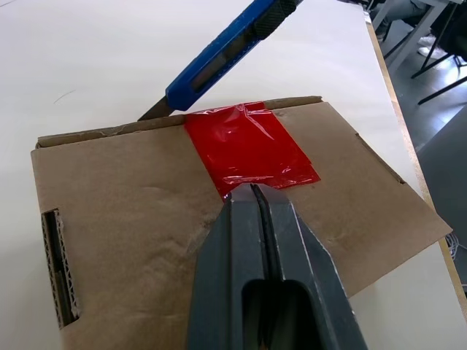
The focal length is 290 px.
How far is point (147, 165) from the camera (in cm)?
11.4
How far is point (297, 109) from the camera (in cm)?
16.8
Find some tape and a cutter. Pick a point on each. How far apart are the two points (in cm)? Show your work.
Tape: at (248, 149), depth: about 13.3 cm
Cutter: at (218, 61), depth: about 13.1 cm
Gap across the image: about 4.2 cm
Depth gap = 13.3 - 13.1 = 0.2 cm
Straight-line distance = sqrt(gap across the image^2 + depth gap^2) = sqrt(4.2^2 + 0.2^2) = 4.2 cm
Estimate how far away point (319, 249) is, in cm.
6.5
